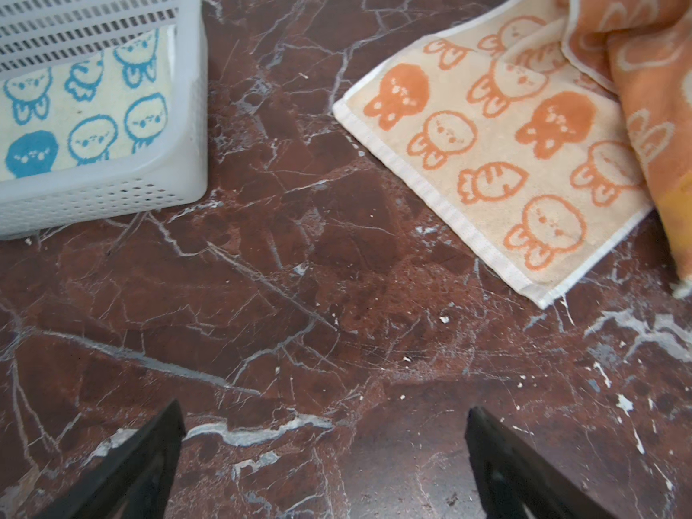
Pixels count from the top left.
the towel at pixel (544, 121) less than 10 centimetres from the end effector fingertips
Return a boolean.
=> false
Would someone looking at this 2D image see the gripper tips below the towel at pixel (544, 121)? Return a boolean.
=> true
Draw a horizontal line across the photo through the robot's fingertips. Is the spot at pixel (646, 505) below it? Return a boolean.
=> true
